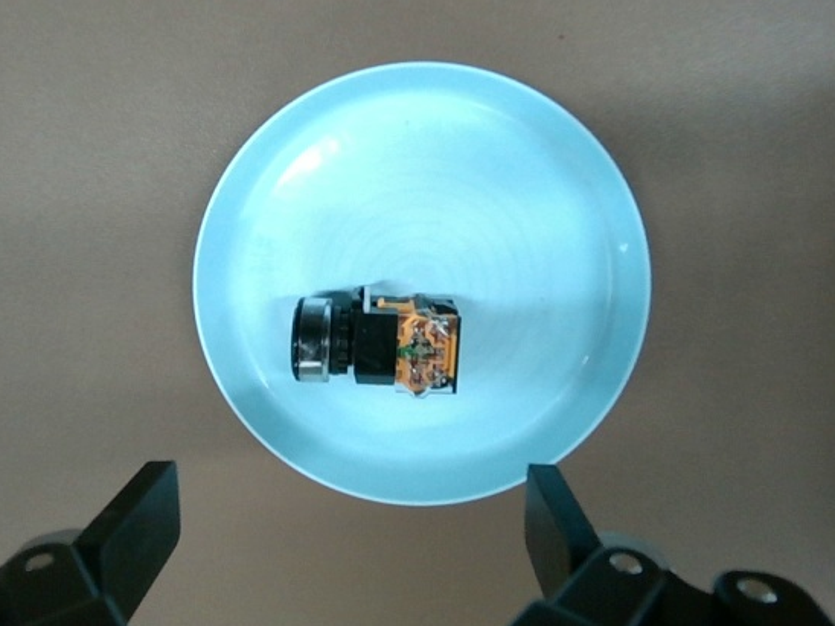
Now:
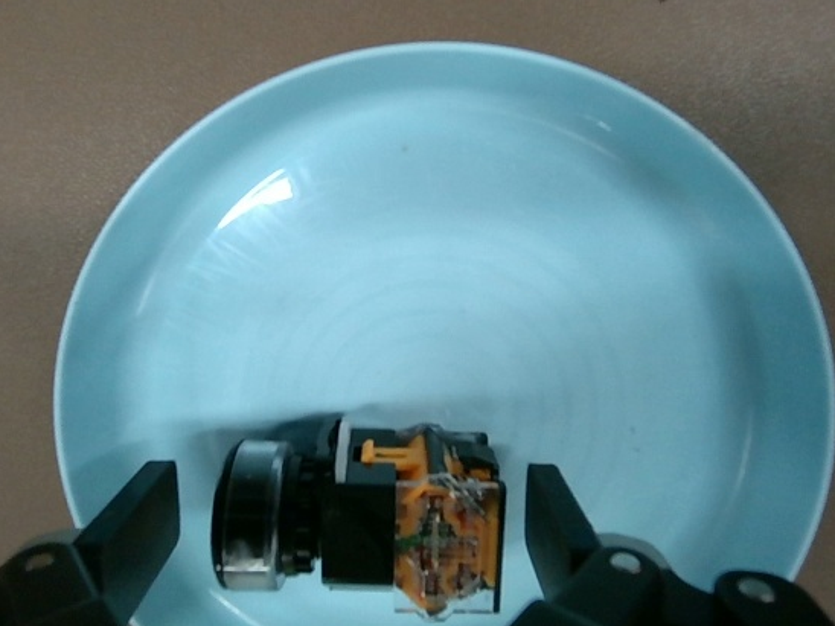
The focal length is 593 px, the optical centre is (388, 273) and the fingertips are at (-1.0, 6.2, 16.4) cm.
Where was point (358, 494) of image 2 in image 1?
[376, 319]
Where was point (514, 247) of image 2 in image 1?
[471, 185]
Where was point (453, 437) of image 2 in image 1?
[431, 301]
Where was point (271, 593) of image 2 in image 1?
[325, 384]
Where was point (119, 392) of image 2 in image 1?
[228, 272]
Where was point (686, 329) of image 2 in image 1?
[573, 237]
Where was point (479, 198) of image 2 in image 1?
[451, 155]
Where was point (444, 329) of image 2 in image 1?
[427, 233]
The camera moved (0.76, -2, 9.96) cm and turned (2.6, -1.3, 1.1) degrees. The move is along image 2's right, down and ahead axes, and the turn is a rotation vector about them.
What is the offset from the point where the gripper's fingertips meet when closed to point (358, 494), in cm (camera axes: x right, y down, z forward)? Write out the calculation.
Match in image 1: (376, 319)
Lens distortion: small
Without the rotation = (376, 319) rotated by (-2.6, 1.3, -1.1) degrees = (391, 346)
Shift in y = 346 - 494 = -148 px
Pixels from centre = 346 - 273 = 73 px
Depth = (focal length * move down - pixels from centre * move ahead) / shift = (593 * (-2) - 73 * 9.96) / (-148) = (-1186 - 727.08) / (-148) = -1913.08 / (-148) = 12.9 cm
Right of the camera = (x - centre x) * depth / focal length = (358 - 388) * 12.9 / 593 = -0.7 cm
Down from the camera = (y - centre y) * depth / focal length = (494 - 273) * 12.9 / 593 = 4.8 cm
Offset = (right, down, depth) - fingertips = (-0.7, 4.8, 12.9) - (-1.0, 6.2, 16.4) = (0.3, -1.4, -3.5) cm
Between the fingers? maybe
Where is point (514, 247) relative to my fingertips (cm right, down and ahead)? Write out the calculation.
Match in image 1: (471, 185)
Lens distortion: small
Without the rotation = (471, 185) rotated by (-2.6, 1.3, -1.1) degrees = (483, 210)
Shift in y = 210 - 247 = -37 px
Pixels from centre = 210 - 273 = -63 px
Depth = (focal length * move down - pixels from centre * move ahead) / shift = (593 * (-2) - (-63) * 9.96) / (-37) = (-1186 - (-627.48)) / (-37) = -558.52 / (-37) = 15.1 cm
Right of the camera = (x - centre x) * depth / focal length = (514 - 388) * 15.1 / 593 = 3.2 cm
Down from the camera = (y - centre y) * depth / focal length = (247 - 273) * 15.1 / 593 = -0.7 cm
Offset = (right, down, depth) - fingertips = (3.2, -0.7, 15.1) - (-1.0, 6.2, 16.4) = (4.2, -6.9, -1.3) cm
Between the fingers? no
